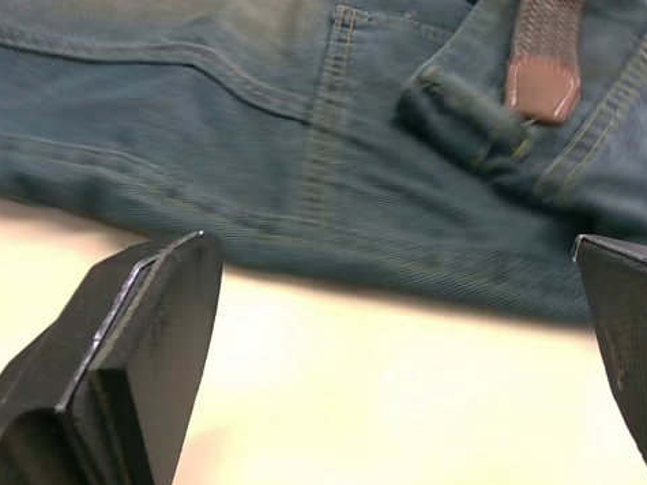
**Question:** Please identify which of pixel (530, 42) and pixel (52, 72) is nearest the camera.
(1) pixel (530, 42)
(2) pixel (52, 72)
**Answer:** 2

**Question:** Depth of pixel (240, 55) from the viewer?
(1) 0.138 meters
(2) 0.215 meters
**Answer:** 2

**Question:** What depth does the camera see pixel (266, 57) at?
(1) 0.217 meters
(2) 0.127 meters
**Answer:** 1

